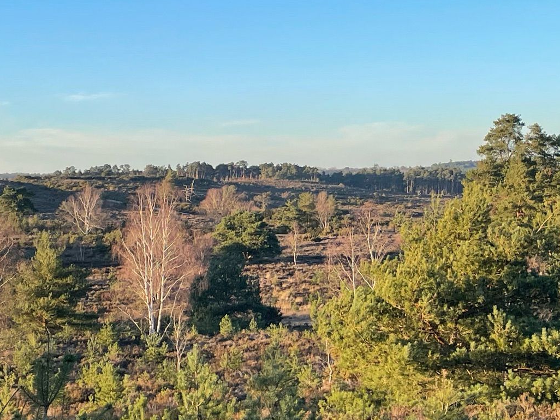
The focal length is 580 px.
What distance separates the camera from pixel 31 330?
78.0 ft

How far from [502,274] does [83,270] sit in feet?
82.4

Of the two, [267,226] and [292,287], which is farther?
[267,226]

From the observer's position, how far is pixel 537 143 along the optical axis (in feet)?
112

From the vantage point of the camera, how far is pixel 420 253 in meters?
12.8

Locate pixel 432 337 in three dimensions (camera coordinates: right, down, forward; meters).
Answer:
(3.17, 2.65, 12.37)

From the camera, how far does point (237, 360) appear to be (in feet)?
69.1

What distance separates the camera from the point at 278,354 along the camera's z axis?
48.1ft

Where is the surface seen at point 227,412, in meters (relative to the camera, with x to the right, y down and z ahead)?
(-0.90, 3.47, 10.28)

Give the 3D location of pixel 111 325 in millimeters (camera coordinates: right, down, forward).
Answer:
(-7874, 5360, 27636)

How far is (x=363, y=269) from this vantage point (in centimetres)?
1459

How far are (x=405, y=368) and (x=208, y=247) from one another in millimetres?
28710

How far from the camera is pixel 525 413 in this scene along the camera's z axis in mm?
10710

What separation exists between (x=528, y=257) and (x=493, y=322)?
1.85 metres

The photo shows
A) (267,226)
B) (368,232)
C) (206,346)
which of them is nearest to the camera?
(206,346)

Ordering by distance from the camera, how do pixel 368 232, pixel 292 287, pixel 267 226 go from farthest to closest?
pixel 267 226, pixel 292 287, pixel 368 232

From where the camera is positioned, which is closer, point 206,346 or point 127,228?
point 206,346

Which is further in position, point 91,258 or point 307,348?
point 91,258

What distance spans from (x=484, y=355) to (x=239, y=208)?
5588 cm

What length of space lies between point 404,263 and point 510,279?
7.21 ft

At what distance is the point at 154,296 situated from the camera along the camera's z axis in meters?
29.1

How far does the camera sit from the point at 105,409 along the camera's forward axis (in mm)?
13922

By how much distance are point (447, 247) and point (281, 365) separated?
447 cm
